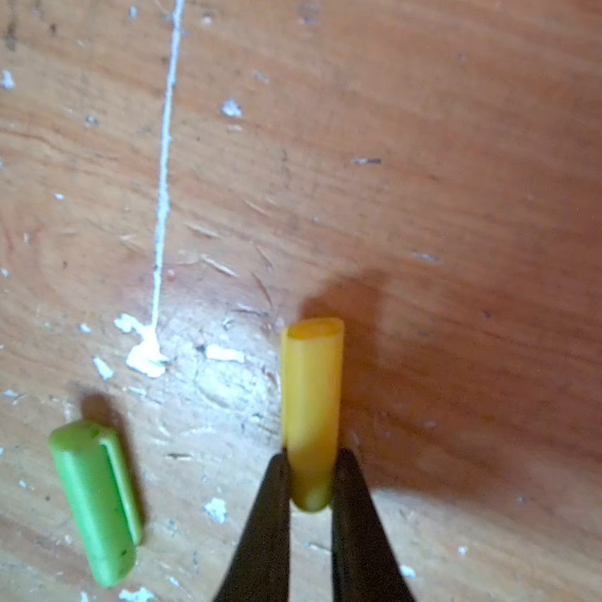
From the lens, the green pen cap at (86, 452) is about 9.9 cm away.
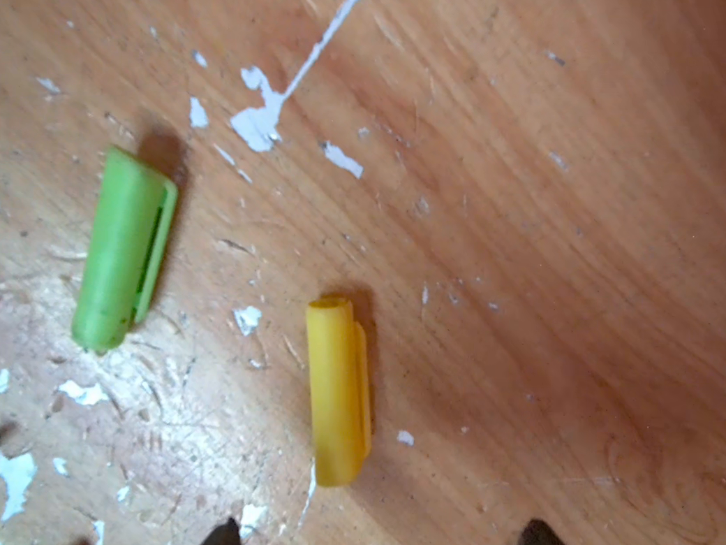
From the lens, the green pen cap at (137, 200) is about 10.1 cm away.
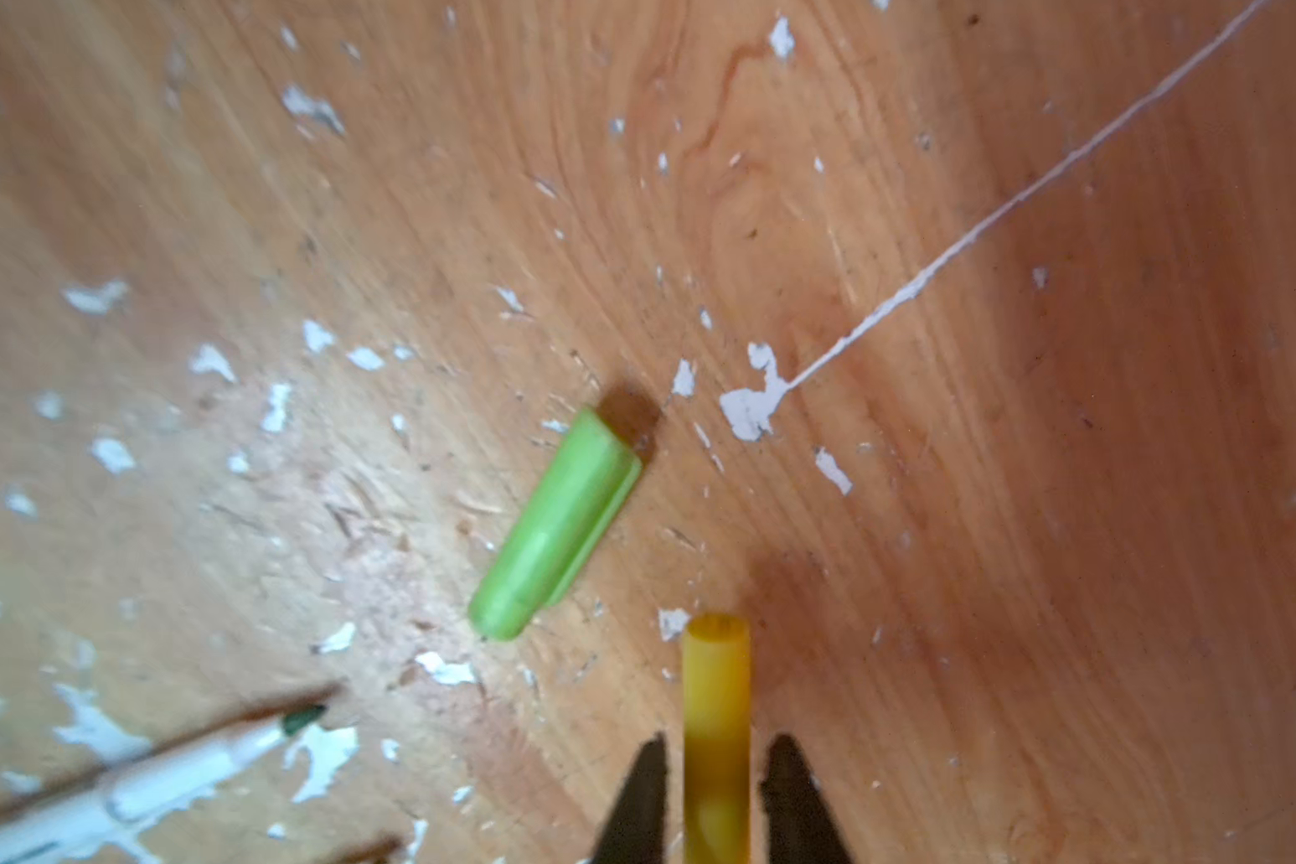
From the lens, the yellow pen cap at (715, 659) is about 8.7 cm away.
